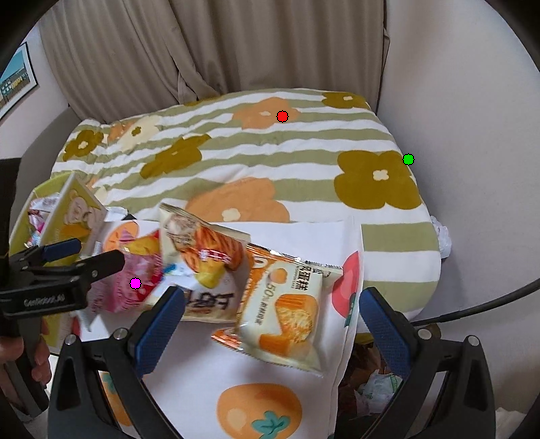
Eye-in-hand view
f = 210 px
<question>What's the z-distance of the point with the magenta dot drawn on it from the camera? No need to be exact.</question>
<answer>The camera is 18 cm from the point with the magenta dot drawn on it.</answer>
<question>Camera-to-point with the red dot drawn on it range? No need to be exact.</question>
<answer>74 cm from the camera.</answer>
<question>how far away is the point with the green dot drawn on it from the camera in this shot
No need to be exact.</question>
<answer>73 cm from the camera.</answer>
